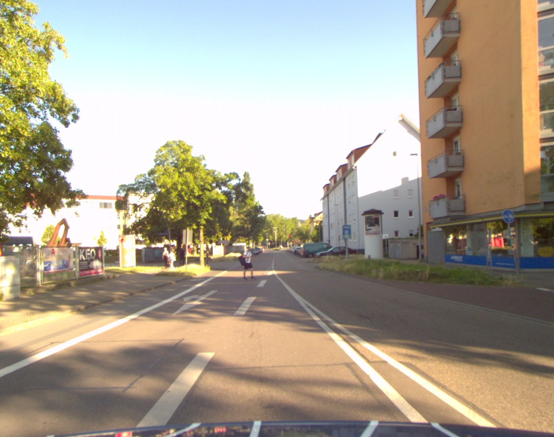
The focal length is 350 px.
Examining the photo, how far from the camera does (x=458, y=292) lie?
12.0 m

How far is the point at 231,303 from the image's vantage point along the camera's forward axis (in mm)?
10549

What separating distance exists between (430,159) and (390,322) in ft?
73.4

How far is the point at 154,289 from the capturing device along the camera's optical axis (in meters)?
14.7

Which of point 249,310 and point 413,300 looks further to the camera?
point 413,300

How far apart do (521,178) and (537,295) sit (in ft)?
25.4

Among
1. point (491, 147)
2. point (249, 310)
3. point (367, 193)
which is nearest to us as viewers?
point (249, 310)

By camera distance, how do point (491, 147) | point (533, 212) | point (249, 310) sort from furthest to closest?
point (491, 147) → point (533, 212) → point (249, 310)

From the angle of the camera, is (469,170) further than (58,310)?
Yes

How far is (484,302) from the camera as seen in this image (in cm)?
1012

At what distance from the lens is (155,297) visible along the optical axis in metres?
12.6

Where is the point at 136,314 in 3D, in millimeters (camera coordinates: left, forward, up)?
(3973, 9260, -2689)

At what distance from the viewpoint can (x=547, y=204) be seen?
627 inches

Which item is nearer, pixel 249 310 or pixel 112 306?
pixel 249 310

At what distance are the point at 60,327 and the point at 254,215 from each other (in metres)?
55.7

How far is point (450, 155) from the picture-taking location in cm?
2456

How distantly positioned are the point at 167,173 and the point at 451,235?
20067 mm

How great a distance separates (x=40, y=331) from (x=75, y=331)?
0.79 metres

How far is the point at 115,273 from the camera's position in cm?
2211

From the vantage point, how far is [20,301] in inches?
436

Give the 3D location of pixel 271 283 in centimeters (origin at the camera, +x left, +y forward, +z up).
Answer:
(35, 1584, -308)

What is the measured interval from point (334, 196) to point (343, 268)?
1899 inches

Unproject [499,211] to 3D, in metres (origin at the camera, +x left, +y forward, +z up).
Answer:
(-11.46, 18.75, 0.28)
